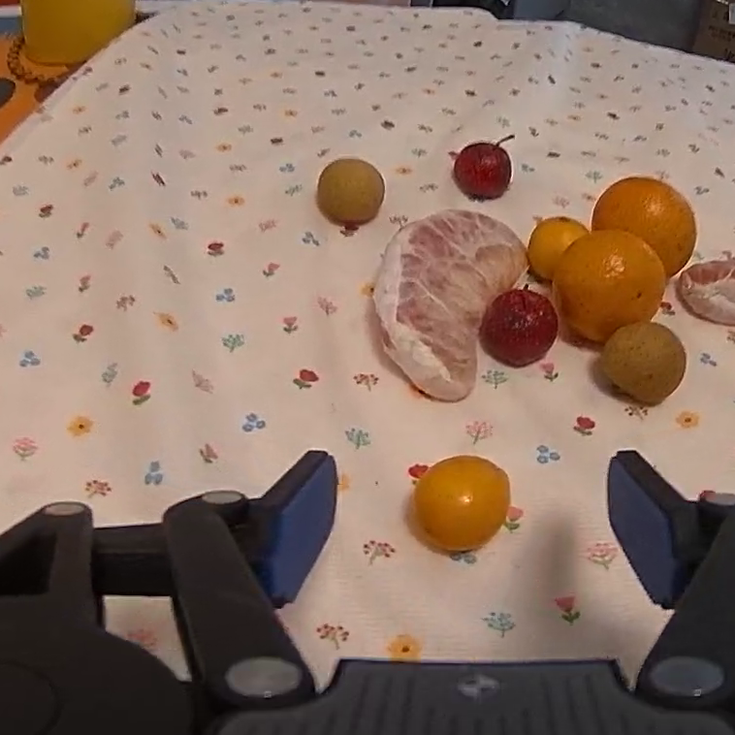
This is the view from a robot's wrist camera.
Input: A curtain drawn across the picture starting from the right side would cover which first, the small orange kumquat at x=462, y=503 or the yellow tape roll at x=79, y=9?
Output: The small orange kumquat.
Input: If the small orange kumquat at x=462, y=503 were spun around to face directly toward the yellow tape roll at x=79, y=9, which side of the picture would it be facing, left or right?
Output: Left.
Input: Of the statements the small orange kumquat at x=462, y=503 is nearer or the yellow tape roll at x=79, y=9 is nearer, regarding closeness to the lens, which one is an error?
Output: The yellow tape roll is nearer.
Input: Would the small orange kumquat at x=462, y=503 need a longer hook than the yellow tape roll at x=79, y=9 to pull it in to the camera?
Output: No.
